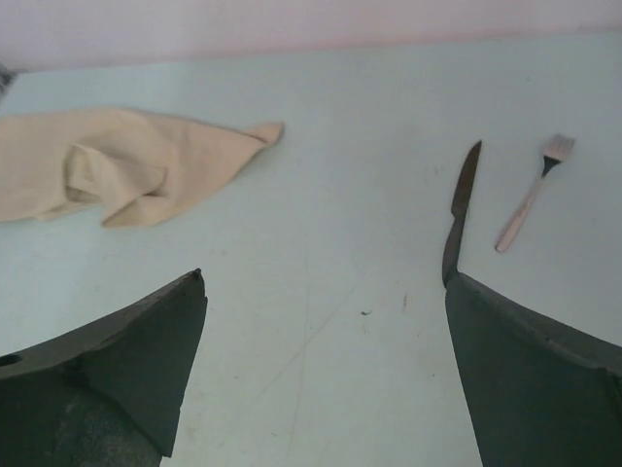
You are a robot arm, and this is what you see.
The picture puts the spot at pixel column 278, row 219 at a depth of 56 centimetres.
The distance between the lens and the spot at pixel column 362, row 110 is 62 centimetres.
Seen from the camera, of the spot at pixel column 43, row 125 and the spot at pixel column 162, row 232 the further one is the spot at pixel column 43, row 125.
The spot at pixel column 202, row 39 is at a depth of 73 centimetres.
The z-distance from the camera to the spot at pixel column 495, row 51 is 62 centimetres.
